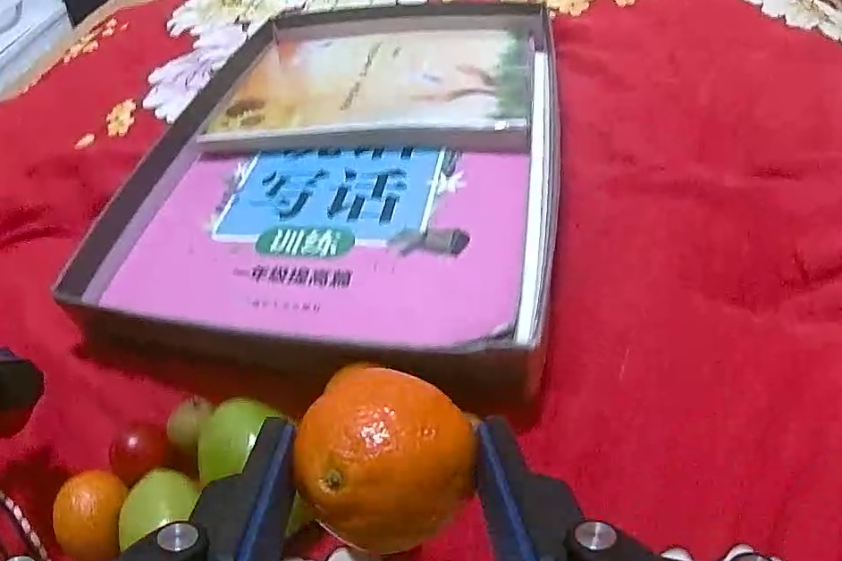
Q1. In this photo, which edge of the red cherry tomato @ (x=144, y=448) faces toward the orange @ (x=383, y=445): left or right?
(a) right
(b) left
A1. (a) right

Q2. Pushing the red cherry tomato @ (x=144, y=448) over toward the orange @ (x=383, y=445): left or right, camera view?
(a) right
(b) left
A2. (a) right

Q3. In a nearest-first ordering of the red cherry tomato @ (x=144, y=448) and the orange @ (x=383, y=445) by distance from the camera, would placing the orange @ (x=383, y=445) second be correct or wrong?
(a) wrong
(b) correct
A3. (a) wrong

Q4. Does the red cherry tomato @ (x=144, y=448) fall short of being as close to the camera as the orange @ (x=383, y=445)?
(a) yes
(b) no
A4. (a) yes

